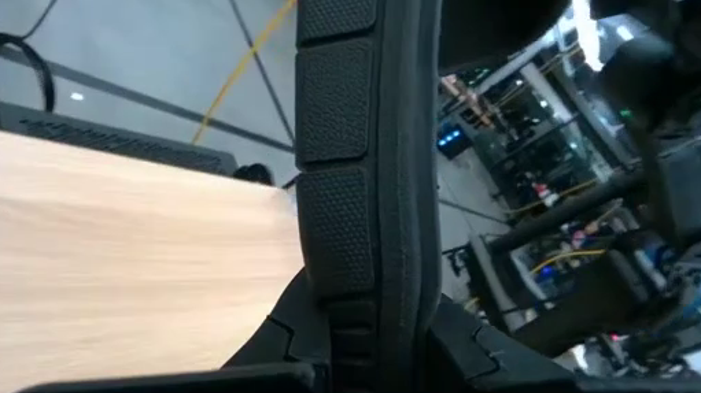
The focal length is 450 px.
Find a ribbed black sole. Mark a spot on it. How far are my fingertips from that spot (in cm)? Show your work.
Where the fingertips would meet: pixel (365, 282), depth ≈ 11.0 cm
Ribbed black sole: pixel (368, 22), depth ≈ 7.7 cm
Ahead = object depth - fingertip depth = 7.7 - 11.0 = -3.3 cm
Right of the fingertips ≈ -0.2 cm
Down from the fingertips ≈ -5.1 cm
Distance = √(ahead² + right² + down²) = √((-3.3)² + (-0.2)² + (-5.1)²) = 6.1 cm
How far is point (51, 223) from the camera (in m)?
0.256
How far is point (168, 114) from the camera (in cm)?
216.6
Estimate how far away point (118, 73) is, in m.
2.020
